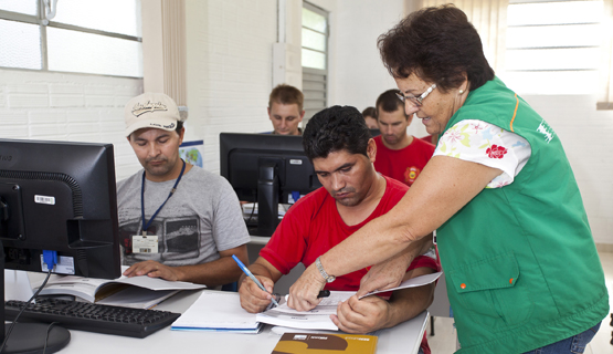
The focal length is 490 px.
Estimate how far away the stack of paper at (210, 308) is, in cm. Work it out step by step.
Opposite edges: (174, 321), (262, 325)
True size ≈ 21.5 cm
Size in the image = √((262 − 174)² + (325 − 321)²) = 88 px
Distance = focal length × true size / size in the image = 490 × 21.5 / 88 = 119.7 cm
